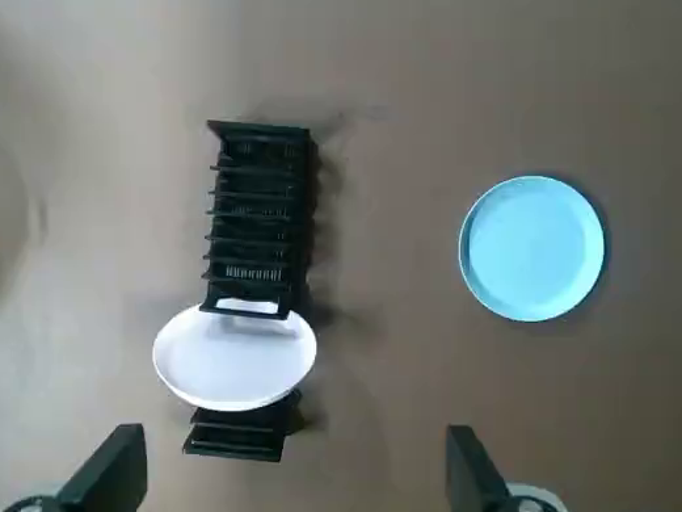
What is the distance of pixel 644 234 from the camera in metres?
0.67

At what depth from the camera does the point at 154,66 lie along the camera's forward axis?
25.56 inches

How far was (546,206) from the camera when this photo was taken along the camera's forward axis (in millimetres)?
660

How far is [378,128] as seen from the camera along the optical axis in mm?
656

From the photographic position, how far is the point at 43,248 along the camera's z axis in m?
0.66

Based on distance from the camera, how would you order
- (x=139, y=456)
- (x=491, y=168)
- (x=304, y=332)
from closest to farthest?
(x=139, y=456), (x=304, y=332), (x=491, y=168)

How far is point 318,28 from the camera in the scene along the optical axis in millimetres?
647

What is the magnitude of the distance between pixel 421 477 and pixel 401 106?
0.49 metres

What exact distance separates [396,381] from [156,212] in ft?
1.27

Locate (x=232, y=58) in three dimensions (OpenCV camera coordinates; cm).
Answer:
(-14.0, -25.6, 64.9)

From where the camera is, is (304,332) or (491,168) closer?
(304,332)

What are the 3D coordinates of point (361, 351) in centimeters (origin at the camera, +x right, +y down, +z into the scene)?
(2.6, 12.6, 67.4)

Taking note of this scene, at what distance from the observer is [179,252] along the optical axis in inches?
26.17

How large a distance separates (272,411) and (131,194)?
33.4 centimetres

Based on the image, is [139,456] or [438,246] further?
[438,246]

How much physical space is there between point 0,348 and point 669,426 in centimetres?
90.2

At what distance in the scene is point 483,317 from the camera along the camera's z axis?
2.203 ft

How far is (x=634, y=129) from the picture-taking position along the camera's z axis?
656 millimetres

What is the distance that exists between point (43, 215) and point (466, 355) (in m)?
0.59

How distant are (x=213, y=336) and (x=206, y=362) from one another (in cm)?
4.3

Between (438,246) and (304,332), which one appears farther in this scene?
(438,246)

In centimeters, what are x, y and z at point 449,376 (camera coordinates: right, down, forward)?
(14.2, 15.9, 67.7)

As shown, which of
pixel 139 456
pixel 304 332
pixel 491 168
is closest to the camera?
pixel 139 456
